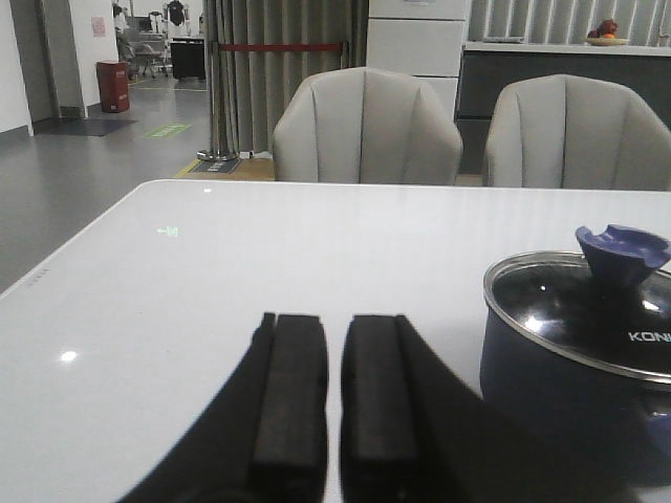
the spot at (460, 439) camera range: 6.8 centimeters.
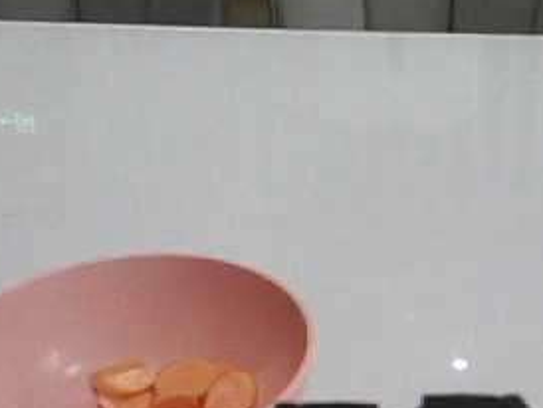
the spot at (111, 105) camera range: 74.8 centimeters.
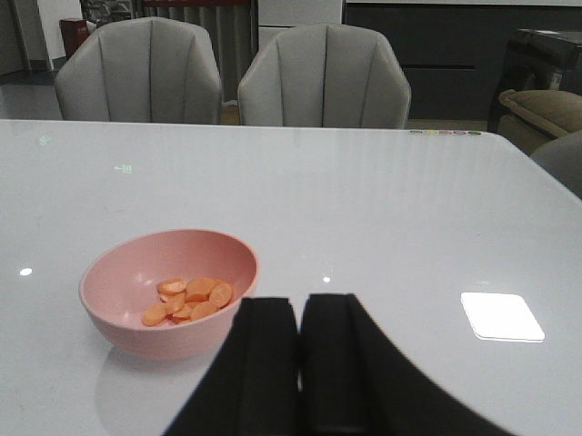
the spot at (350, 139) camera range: 83.5 centimeters.
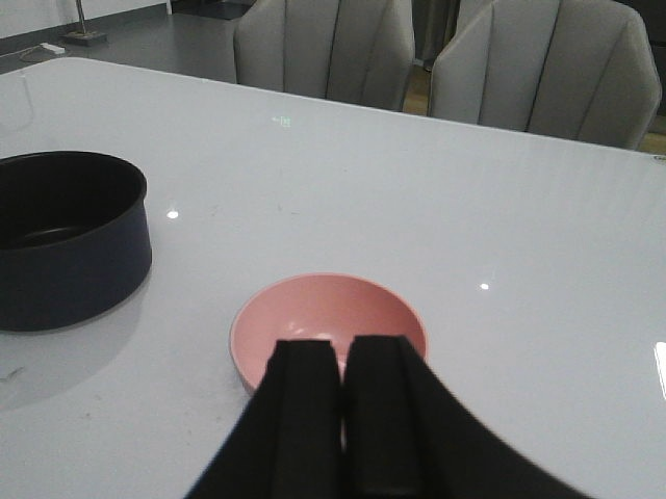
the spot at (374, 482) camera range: 6.9 centimeters.
